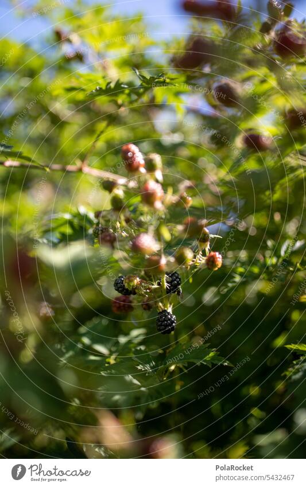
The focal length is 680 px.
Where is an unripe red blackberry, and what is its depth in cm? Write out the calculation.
Position in the image: (195, 54)
Opposite edges: (175, 67), (211, 43)
Apparent span = sqrt((211 - 175)^2 + (67 - 43)^2) = 43 px
True span ≈ 2.1 cm
Distance from the camera = focal length * true span / apparent span = 680 * 2.1 / 43 = 33.2 cm
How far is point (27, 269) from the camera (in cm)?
33.8
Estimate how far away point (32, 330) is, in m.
0.32
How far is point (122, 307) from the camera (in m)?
0.31
